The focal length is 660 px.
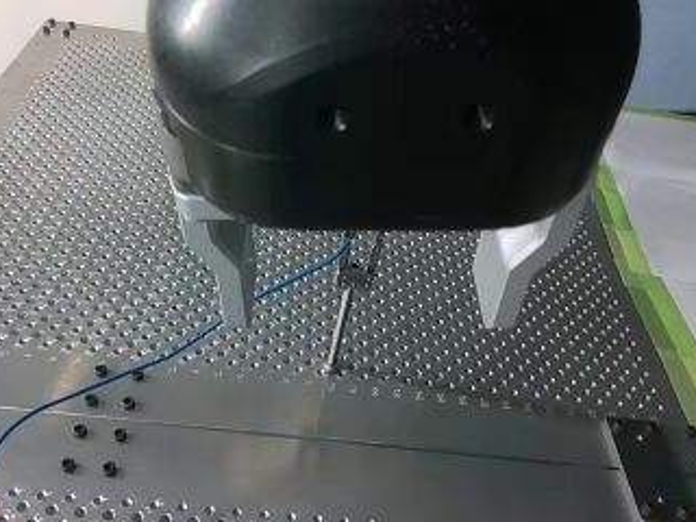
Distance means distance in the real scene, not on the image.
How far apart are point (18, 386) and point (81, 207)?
0.794 feet

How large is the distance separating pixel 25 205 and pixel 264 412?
1.185 feet

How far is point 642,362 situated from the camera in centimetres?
67.1

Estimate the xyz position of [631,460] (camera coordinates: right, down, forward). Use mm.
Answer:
(242, 170, 572)

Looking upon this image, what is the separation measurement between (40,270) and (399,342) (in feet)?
1.158

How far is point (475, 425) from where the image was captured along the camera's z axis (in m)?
0.576

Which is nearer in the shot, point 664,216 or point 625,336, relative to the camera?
point 625,336

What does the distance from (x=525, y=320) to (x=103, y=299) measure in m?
0.420

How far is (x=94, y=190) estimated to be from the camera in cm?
73.2

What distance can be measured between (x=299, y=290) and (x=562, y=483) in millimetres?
297

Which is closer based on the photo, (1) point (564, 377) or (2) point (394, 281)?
(1) point (564, 377)

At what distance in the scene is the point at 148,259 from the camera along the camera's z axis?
26.09 inches

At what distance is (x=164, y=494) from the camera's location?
1.572 feet

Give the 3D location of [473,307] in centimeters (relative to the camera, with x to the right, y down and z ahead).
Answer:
(12.9, 4.9, 69.0)

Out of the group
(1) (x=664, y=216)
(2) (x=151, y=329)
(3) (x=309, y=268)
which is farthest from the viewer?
(1) (x=664, y=216)

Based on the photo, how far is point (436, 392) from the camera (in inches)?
23.50

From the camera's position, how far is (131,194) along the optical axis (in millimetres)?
739

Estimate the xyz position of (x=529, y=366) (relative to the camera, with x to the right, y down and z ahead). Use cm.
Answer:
(17.4, 10.2, 64.1)

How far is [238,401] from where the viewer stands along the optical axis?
55.3 centimetres

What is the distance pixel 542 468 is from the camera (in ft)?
1.822

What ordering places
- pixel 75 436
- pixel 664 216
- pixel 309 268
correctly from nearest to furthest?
pixel 75 436 → pixel 309 268 → pixel 664 216

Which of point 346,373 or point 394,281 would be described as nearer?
point 346,373

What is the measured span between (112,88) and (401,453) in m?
0.651
